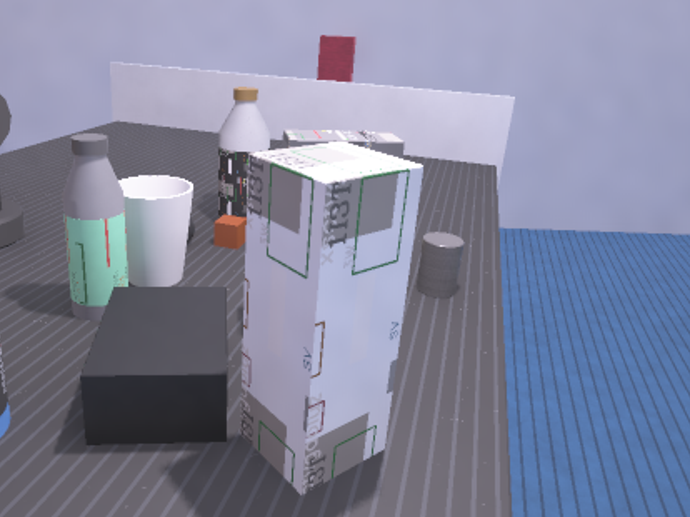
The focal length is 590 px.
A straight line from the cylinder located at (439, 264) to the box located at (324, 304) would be 32 cm long.
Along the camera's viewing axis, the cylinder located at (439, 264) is 62 cm out.
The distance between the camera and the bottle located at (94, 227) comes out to 49 cm.
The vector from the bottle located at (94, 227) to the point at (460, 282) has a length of 39 cm.
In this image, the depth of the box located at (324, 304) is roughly 32 cm.
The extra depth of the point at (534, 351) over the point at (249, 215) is 181 cm.
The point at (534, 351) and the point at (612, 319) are 48 cm apart.
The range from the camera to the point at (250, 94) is 71 cm.
